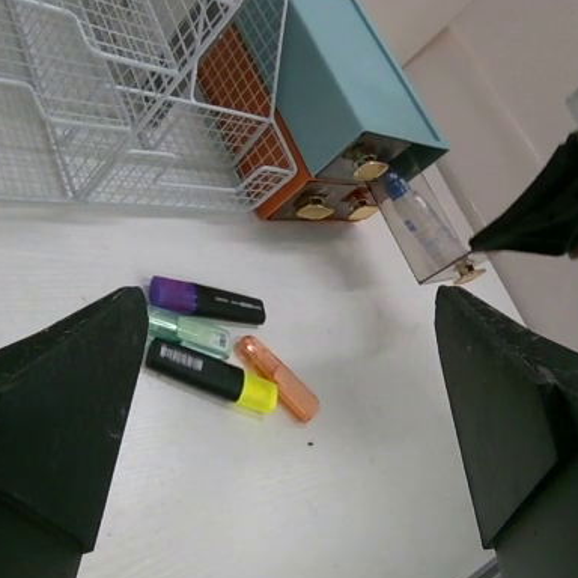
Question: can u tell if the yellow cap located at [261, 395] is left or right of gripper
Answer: Left.

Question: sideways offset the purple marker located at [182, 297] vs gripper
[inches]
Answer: 3.5 inches left.

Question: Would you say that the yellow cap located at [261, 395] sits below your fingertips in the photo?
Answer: Yes.

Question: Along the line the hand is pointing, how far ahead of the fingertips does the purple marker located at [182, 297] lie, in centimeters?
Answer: 16.2 centimeters.

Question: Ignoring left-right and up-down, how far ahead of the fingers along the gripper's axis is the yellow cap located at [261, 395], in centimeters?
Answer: 10.4 centimeters.

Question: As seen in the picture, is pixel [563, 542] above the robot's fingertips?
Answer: No.

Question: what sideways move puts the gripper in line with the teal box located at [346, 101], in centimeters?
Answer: 4.0 centimeters right.

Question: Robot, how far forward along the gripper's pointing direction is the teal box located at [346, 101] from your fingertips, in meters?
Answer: 0.335 meters.

